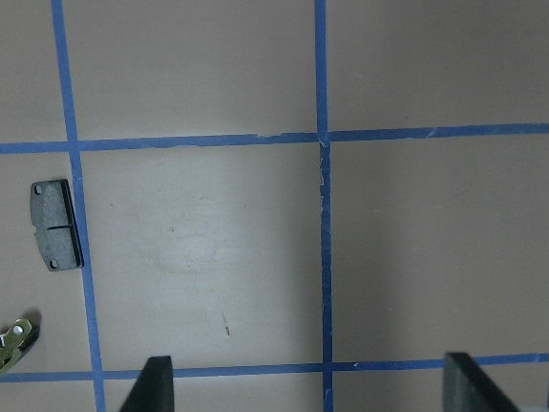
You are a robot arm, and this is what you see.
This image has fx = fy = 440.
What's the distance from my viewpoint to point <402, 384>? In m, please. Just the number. 0.472
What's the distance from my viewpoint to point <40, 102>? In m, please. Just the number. 0.416
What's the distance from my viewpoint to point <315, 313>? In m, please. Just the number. 0.457
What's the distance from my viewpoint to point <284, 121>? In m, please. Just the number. 0.423
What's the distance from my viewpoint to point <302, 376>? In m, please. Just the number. 0.468
